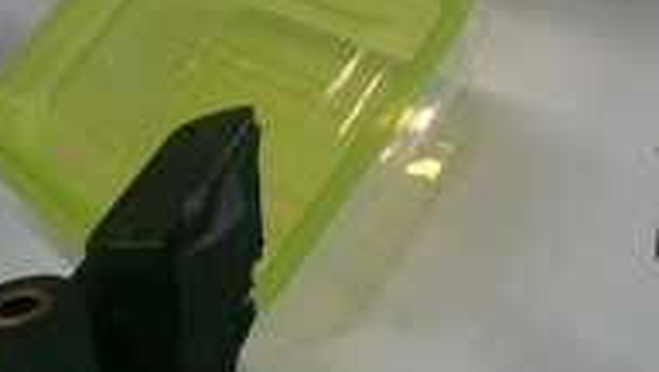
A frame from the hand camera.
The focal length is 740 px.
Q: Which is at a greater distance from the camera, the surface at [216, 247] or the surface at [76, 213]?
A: the surface at [76, 213]
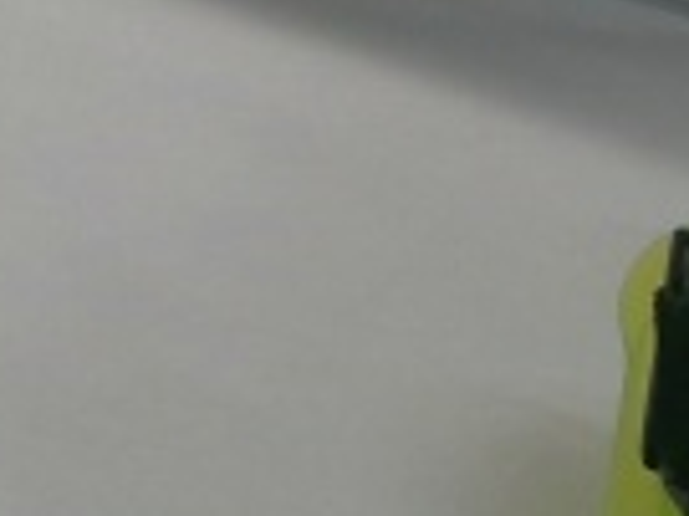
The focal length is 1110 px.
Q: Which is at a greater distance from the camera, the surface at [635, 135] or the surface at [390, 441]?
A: the surface at [635, 135]
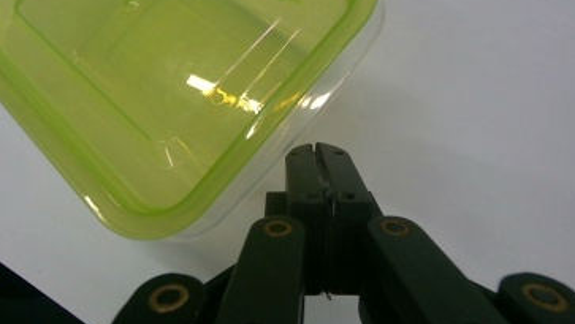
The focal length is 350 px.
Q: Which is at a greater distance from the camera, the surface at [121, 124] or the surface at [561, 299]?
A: the surface at [121, 124]
